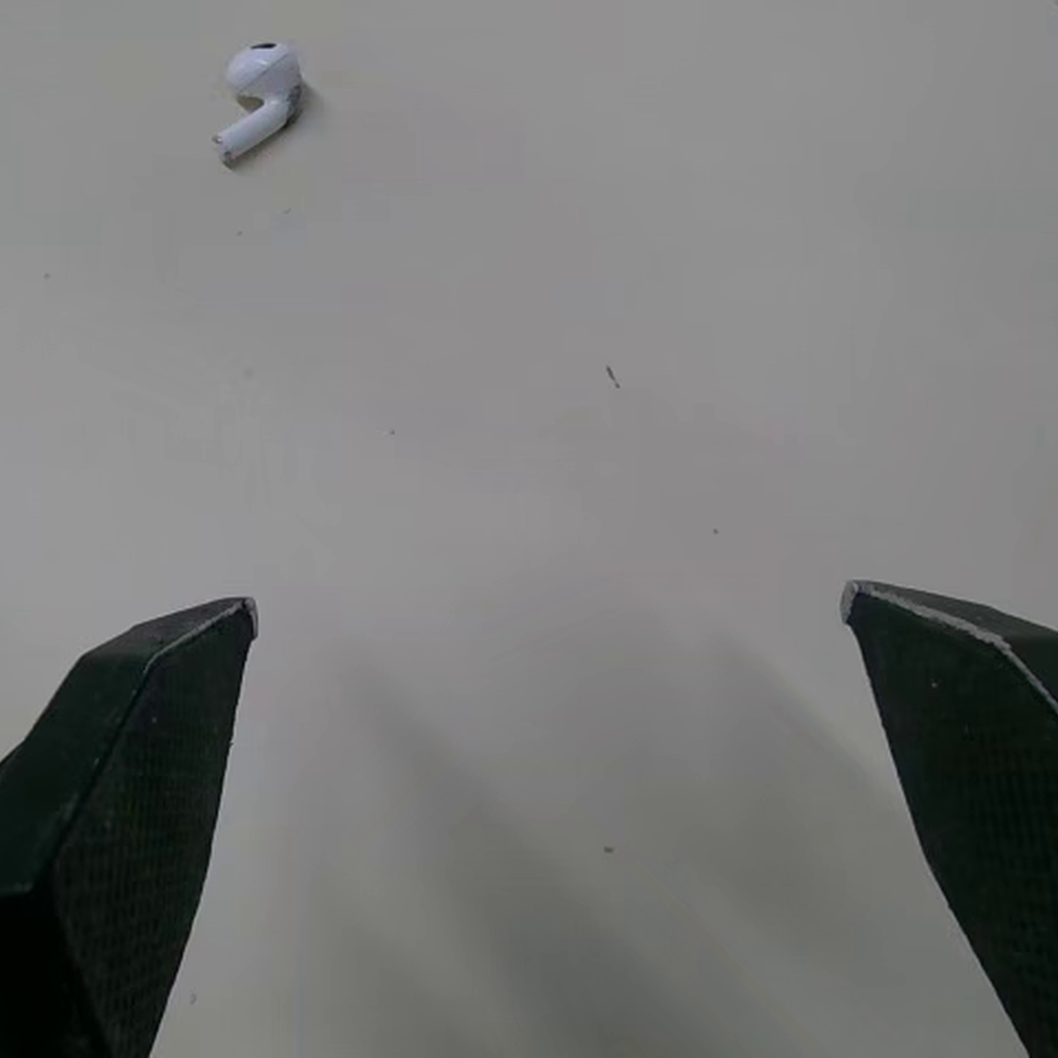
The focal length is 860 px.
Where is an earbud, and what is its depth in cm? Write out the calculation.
Position in the image: (256, 91)
Edge pixels: (236, 100), (299, 111)
Size in the image = sqrt((299 - 236)^2 + (111 - 100)^2) = 64 px
True size ≈ 1.5 cm
Distance from the camera = focal length * true size / size in the image = 860 * 1.5 / 64 = 20.2 cm
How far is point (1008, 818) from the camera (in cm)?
7.2
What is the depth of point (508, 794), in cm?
13.8
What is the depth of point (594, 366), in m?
0.181
